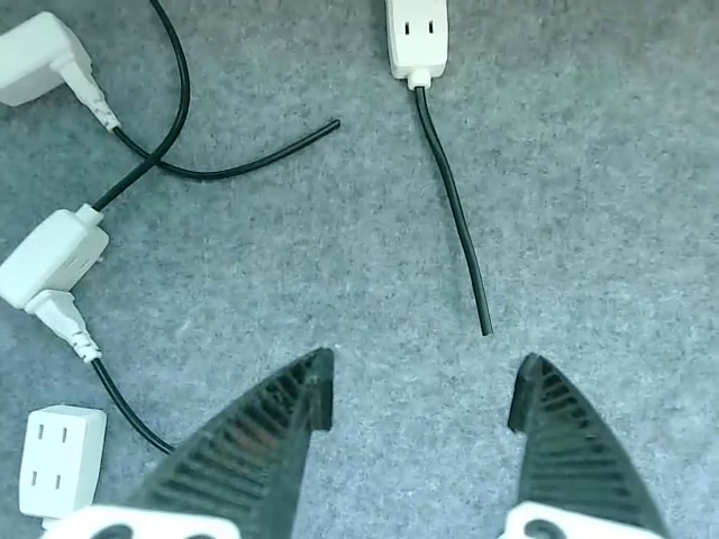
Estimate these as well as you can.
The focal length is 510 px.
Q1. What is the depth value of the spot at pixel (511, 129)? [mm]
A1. 276 mm

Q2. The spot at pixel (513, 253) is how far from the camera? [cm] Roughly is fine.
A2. 27 cm

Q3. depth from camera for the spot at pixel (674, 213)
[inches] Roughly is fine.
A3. 11 in

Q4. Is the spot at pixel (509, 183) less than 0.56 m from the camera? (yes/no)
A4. yes

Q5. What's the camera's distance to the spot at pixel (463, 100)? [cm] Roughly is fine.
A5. 28 cm

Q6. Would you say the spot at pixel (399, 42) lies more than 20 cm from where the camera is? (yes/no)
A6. yes

